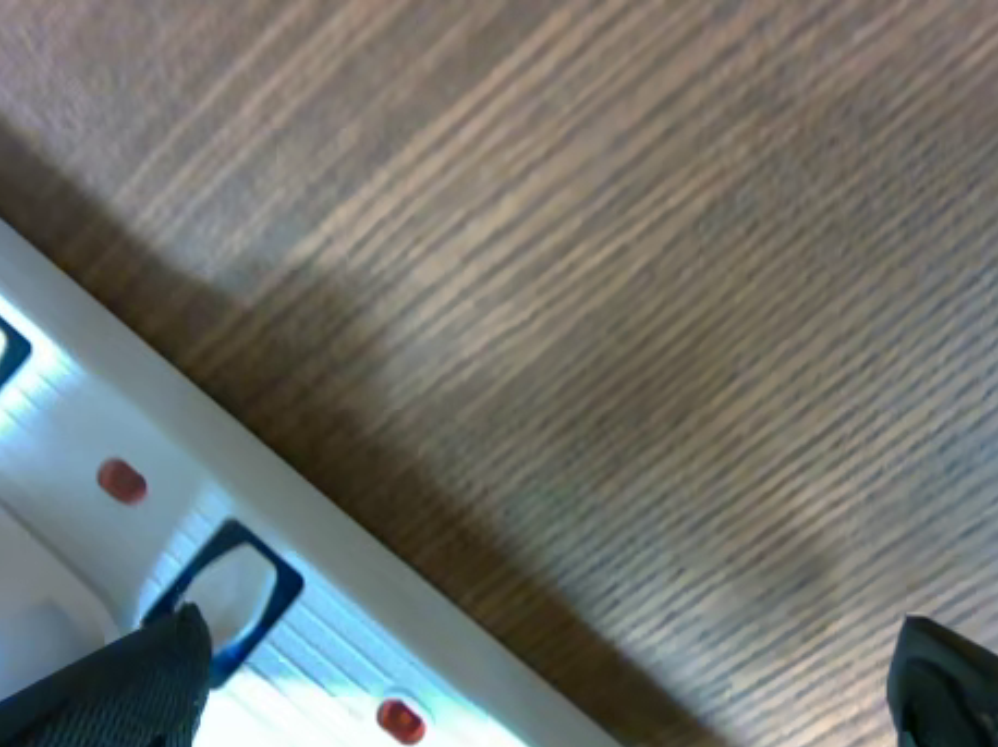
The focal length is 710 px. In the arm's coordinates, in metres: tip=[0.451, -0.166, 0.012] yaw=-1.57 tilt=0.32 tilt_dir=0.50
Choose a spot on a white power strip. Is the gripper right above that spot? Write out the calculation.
White power strip: at (371, 643)
Where the gripper would land: (570, 587)
Offset right in the picture ≈ -0.026 m
Offset up in the picture ≈ -0.003 m
Picture right, in the arm's axes = (cos(yaw), sin(yaw)) = (cos(-1.57), sin(-1.57)) = (0.001, -1.000)
Picture up, in the arm's axes = (-sin(yaw), cos(yaw)) = (1.000, 0.001)
Move = offset right · picture right + offset up · picture up = -0.026 · (0.001, -1.000) + (-0.003) · (1.000, 0.001) = (-0.003, 0.026) m
Target = tip + move = (0.451, -0.166) + (-0.003, 0.026) = (0.448, -0.140) m
Length of the move = √((-0.003)² + 0.026²) = 0.026 m
Lined up (within 0.02 m)? 0.026 ≥ 0.02, so no
